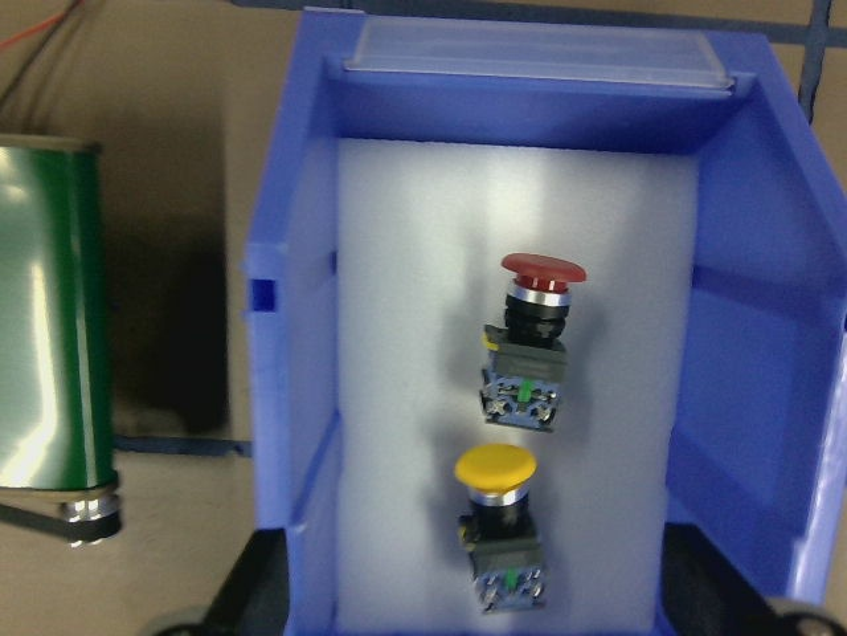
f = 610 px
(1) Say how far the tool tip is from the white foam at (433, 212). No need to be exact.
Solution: 187 millimeters
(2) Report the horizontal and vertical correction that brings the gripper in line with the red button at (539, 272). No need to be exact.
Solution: Right: 40 millimeters / up: 68 millimeters
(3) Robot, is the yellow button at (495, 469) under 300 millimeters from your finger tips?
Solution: Yes
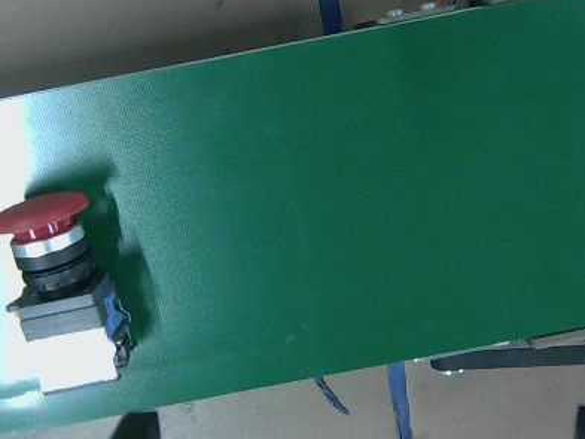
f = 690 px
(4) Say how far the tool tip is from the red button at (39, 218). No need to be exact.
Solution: 171 millimeters
